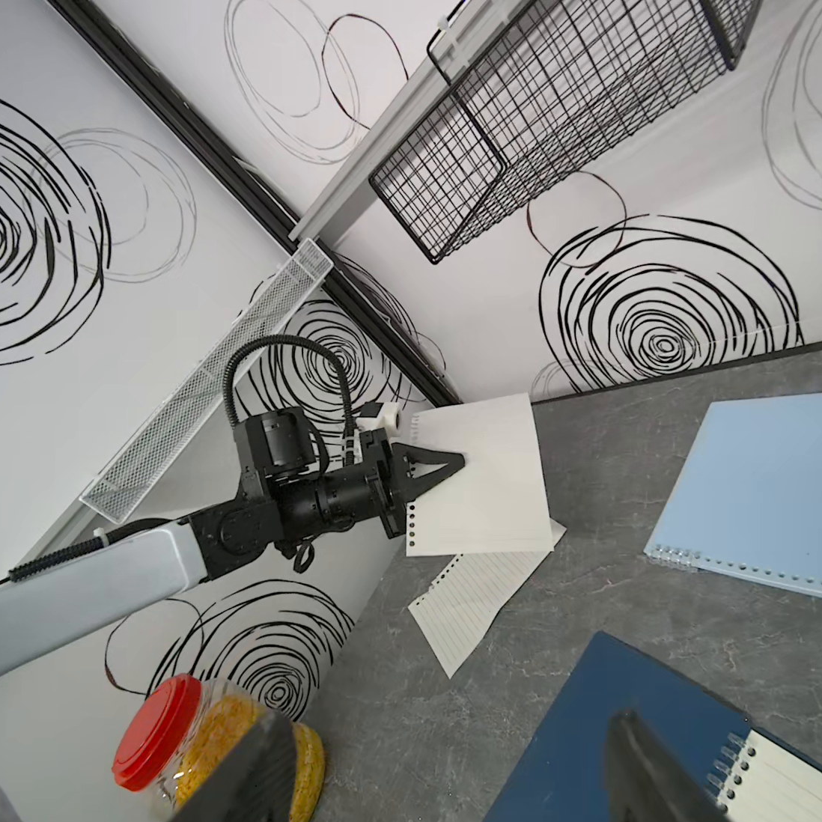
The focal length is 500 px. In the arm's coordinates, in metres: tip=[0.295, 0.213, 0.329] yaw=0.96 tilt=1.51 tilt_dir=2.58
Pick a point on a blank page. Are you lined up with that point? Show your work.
Blank page: at (485, 483)
Where the gripper would land if it went straight down: below the image
Gap right in the image ~ -0.100 m
Gap up in the image ~ 0.372 m
Image right, in the arm's axes = (cos(yaw), sin(yaw)) = (cos(0.96), sin(0.96)) = (0.574, 0.819)
Image up, in the arm's axes = (-sin(yaw), cos(yaw)) = (-0.819, 0.574)
Move = gap right * image right + gap up * image up = -0.100 * (0.574, 0.819) + 0.372 * (-0.819, 0.574) = (-0.362, 0.132) m
New position = tip + move = (0.295, 0.213) + (-0.362, 0.132) = (-0.067, 0.345) m
Distance to move = sqrt((-0.362)**2 + 0.132**2) = 0.385 m
Lined up (within 0.02 m)? 0.385 >= 0.02, so no
